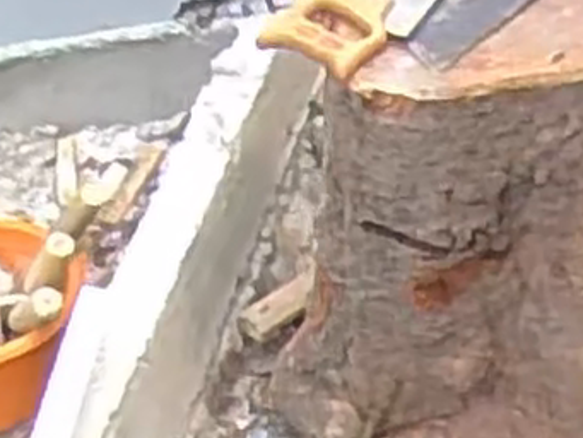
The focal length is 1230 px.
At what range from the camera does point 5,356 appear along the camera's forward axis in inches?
57.43

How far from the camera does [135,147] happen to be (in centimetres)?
191.6

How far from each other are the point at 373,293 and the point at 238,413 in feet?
1.11

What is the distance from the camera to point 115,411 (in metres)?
1.36

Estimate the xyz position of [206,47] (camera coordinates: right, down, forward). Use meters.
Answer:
(-0.123, -0.251, 1.815)

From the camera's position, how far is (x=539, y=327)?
140.9cm

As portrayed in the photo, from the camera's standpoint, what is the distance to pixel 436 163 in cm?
117.7

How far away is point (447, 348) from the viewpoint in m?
1.44

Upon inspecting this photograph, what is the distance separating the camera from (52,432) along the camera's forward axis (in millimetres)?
1390

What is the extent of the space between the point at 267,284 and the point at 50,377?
37.9cm

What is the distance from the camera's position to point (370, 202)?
1.24 meters

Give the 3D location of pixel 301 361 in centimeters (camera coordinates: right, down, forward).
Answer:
(1.5, 16.9, 150.1)

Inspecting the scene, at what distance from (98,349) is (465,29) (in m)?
0.53

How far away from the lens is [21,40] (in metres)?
1.87

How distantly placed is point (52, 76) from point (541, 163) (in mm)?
928

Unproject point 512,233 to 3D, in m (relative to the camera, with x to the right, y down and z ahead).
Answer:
(0.227, 0.016, 1.256)
